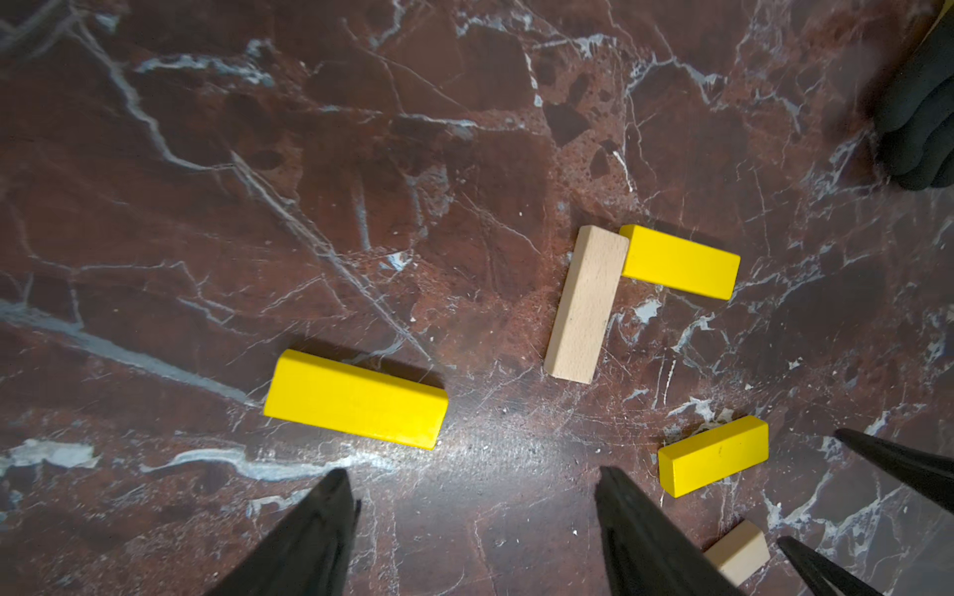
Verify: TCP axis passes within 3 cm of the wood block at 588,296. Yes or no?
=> No
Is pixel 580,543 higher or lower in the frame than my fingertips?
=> Lower
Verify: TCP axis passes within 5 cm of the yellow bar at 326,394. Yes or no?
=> No
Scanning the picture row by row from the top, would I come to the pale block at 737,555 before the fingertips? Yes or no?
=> No
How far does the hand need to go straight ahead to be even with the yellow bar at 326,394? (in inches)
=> 2.8 in
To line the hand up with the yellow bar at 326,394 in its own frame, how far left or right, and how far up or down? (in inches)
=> Left 3.0 in / down 1.3 in
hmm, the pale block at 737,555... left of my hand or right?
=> Right
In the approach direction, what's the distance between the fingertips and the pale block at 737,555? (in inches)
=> 3.5 in
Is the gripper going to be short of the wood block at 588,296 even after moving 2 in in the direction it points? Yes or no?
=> Yes
